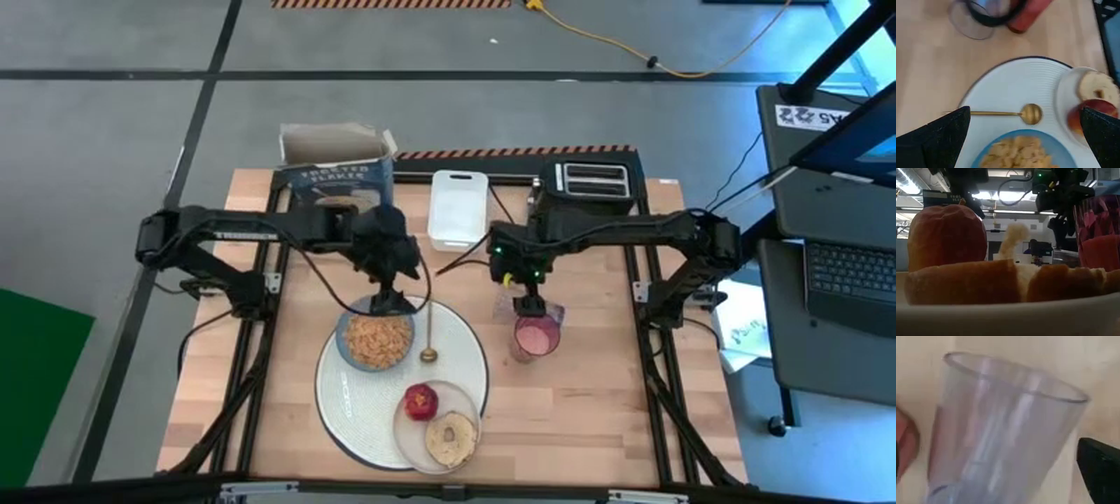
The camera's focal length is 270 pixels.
What's the depth to the surface at (910, 501)? Tell me briefly.
=> Maybe 0.232 metres.
Camera-to-surface at (943, 370) range? Tell me briefly.
=> Depth: 0.205 metres.
In three-dimensional space, how far apart are the surface at (1056, 487) and the surface at (1113, 382)? Tell me briefly.
=> 0.090 metres
I want to know how far the surface at (1102, 348) is from the camera. Tell me briefly.
=> Depth: 0.202 metres.
Find the distance between the surface at (902, 431) and the camera. Tell me briefly.
=> About 0.197 metres from the camera.
Distance between the surface at (943, 370) and the surface at (1033, 378) please
Tell me briefly.
=> Around 0.069 metres, point to point.
So how far away from us is the surface at (1056, 487) in this picture? Tell me briefly.
=> Roughly 0.225 metres from the viewpoint.
